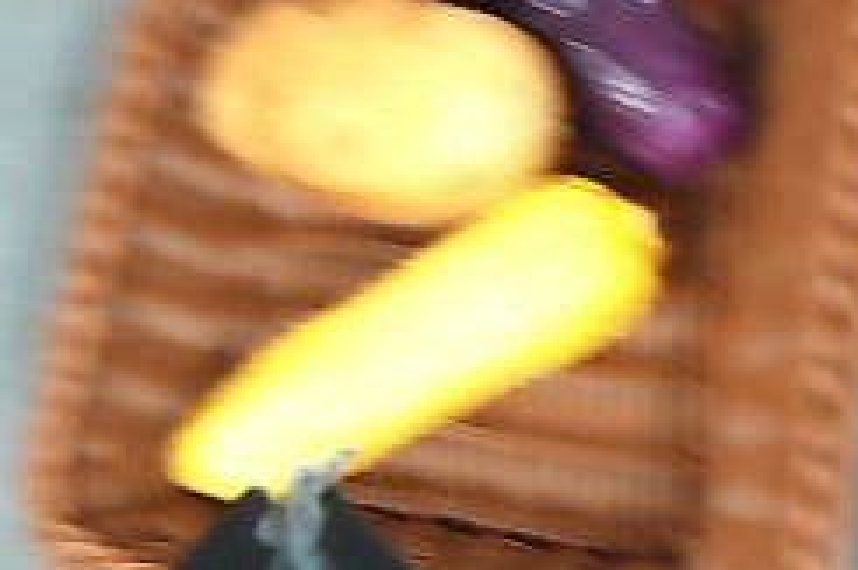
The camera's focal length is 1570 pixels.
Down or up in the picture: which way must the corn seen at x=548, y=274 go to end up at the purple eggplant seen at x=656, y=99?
Up
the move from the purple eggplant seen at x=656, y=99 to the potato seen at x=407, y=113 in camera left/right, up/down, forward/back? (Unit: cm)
6.1 centimetres to the left, 0.4 centimetres down, 0.8 centimetres back
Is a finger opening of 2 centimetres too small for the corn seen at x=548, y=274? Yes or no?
Yes
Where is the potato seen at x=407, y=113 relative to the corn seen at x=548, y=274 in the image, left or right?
Left
